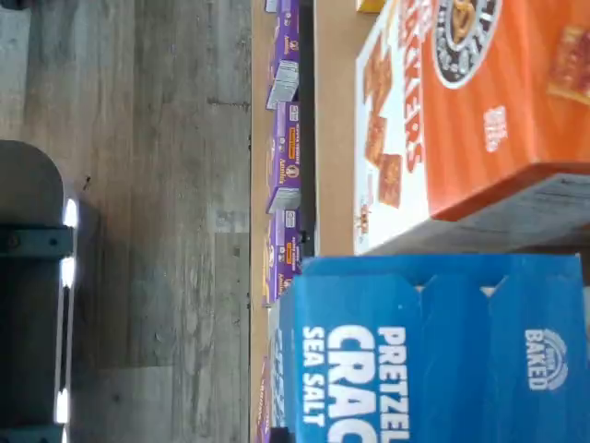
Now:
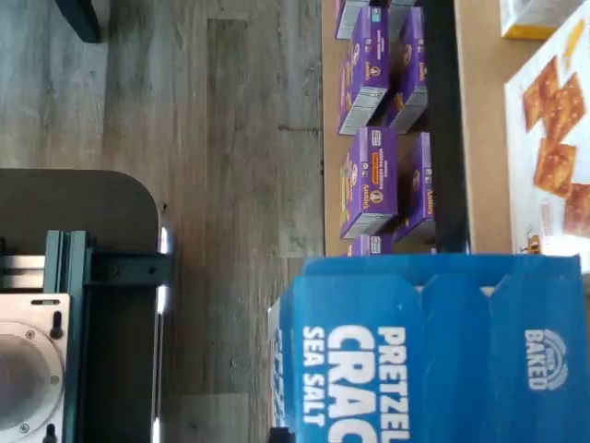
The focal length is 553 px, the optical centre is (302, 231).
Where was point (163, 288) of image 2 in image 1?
[70, 260]
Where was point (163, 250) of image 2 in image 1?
[68, 222]
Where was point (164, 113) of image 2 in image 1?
[88, 83]
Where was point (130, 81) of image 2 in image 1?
[53, 50]
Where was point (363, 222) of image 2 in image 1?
[281, 197]
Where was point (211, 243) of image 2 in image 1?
[136, 217]
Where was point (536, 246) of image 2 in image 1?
[365, 215]
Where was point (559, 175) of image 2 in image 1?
[376, 146]
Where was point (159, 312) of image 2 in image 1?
[66, 285]
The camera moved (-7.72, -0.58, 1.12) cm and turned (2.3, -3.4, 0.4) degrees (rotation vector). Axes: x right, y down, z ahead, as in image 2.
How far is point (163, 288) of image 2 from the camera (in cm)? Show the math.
In image 1: (70, 260)
Lens distortion: small
Without the rotation = (70, 260) rotated by (-2.3, 3.4, -0.4) degrees = (107, 283)
Disparity in x = 107 - 163 = -56 px
Pixels from centre = 107 - 302 = -195 px
Depth = (focal length · move right - pixels from centre · move ahead) / disparity = (553 · (-7.72) - (-195) · 1.12) / (-56) = (-4269.16 - (-218.4)) / (-56) = -4050.76 / (-56) = 72.3 cm
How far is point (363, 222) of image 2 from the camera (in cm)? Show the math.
In image 1: (281, 197)
Lens distortion: small
Without the rotation = (281, 197) rotated by (-2.3, 3.4, -0.4) degrees = (314, 219)
Disparity in x = 314 - 363 = -49 px
Pixels from centre = 314 - 302 = 12 px
Depth = (focal length · move right - pixels from centre · move ahead) / disparity = (553 · (-7.72) - 12 · 1.12) / (-49) = (-4269.16 - 13.44) / (-49) = -4282.6 / (-49) = 87.4 cm
